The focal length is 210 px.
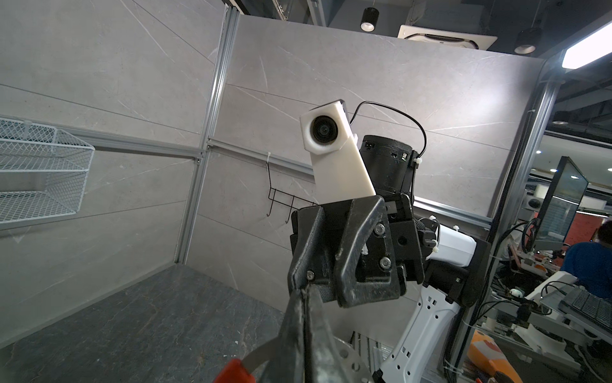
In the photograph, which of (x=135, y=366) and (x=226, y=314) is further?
(x=226, y=314)

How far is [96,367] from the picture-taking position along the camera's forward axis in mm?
440

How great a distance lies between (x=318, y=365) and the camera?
6.0cm

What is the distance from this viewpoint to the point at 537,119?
1.907 ft

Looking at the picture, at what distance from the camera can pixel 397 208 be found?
0.179 metres

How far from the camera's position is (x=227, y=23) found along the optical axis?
30.98 inches

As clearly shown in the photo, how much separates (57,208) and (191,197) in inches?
18.06

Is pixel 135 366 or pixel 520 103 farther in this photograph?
pixel 520 103

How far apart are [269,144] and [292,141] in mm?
90

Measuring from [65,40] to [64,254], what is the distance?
44.4cm

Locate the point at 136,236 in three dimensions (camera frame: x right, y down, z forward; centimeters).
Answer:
(-54.0, 16.6, 68.3)

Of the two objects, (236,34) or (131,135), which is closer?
(131,135)

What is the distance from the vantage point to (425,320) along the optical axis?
410 mm

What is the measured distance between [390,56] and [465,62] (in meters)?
0.219

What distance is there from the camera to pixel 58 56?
0.416m

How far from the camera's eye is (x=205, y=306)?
0.671 metres

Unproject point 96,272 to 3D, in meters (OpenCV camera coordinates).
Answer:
(-0.579, 0.235, 0.592)
